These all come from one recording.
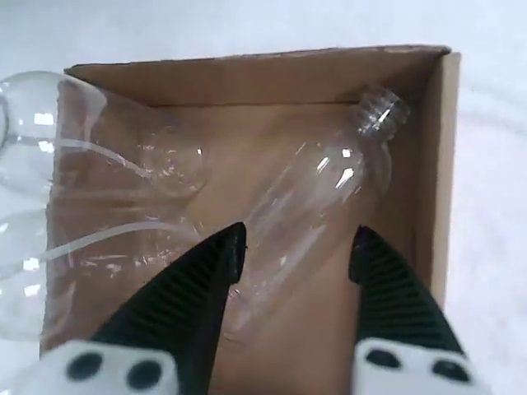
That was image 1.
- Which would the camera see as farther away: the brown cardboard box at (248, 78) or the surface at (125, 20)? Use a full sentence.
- Comparing the surface at (125, 20) and the brown cardboard box at (248, 78), the more distant object is the surface at (125, 20).
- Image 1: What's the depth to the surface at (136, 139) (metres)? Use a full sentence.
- The distance from the camera to the surface at (136, 139) is 0.218 metres.
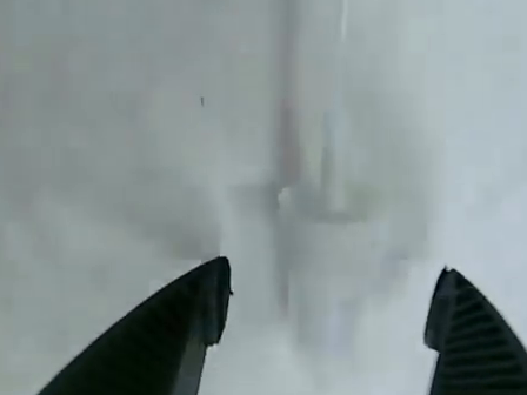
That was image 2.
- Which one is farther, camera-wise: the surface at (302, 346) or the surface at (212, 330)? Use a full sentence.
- Between the surface at (302, 346) and the surface at (212, 330), the more distant from the lens is the surface at (302, 346).
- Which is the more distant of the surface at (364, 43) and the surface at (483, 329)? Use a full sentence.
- Of the surface at (364, 43) and the surface at (483, 329), the more remote from the camera is the surface at (364, 43).
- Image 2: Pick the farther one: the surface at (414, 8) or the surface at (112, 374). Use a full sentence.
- Checking the surface at (414, 8) against the surface at (112, 374), the farther from the camera turns out to be the surface at (414, 8).
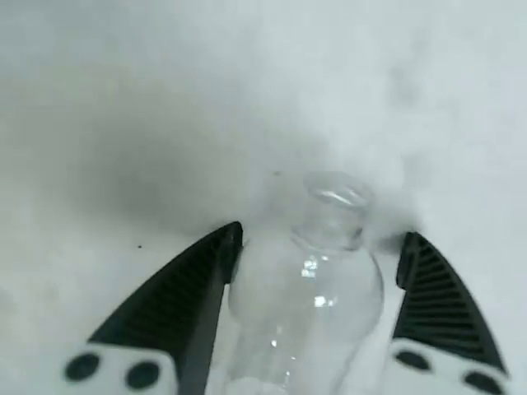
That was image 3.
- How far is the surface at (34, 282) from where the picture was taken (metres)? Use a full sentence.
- The distance between the lens and the surface at (34, 282) is 0.154 metres.
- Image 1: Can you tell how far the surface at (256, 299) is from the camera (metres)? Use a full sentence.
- The estimated depth of the surface at (256, 299) from the camera is 0.207 metres.
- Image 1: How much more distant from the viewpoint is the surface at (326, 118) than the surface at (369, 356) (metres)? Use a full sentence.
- From the viewpoint, the surface at (326, 118) is farther than the surface at (369, 356) by approximately 0.125 metres.
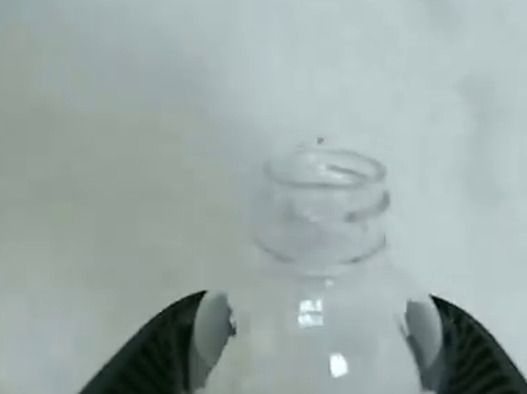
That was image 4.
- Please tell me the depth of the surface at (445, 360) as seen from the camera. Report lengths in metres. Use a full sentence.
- From where the picture was taken, the surface at (445, 360) is about 0.107 metres away.
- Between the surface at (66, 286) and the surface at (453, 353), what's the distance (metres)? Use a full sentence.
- Measured point to point, the surface at (66, 286) and the surface at (453, 353) are 0.109 metres apart.
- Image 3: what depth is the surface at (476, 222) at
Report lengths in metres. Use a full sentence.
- The camera sees the surface at (476, 222) at a depth of 0.133 metres.
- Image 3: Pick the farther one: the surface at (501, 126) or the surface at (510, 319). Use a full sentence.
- Between the surface at (501, 126) and the surface at (510, 319), the object deeper in the scene is the surface at (510, 319).
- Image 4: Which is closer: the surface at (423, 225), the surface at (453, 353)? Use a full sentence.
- Between the surface at (423, 225) and the surface at (453, 353), the one closer to the camera is the surface at (453, 353).
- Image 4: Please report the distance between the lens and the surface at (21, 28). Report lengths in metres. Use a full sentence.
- The distance between the lens and the surface at (21, 28) is 0.155 metres.
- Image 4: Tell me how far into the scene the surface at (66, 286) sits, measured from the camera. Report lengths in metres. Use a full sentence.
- The camera sees the surface at (66, 286) at a depth of 0.174 metres.
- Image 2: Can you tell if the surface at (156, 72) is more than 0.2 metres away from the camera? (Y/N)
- N
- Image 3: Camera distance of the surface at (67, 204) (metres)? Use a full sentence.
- The image puts the surface at (67, 204) at a depth of 0.136 metres.
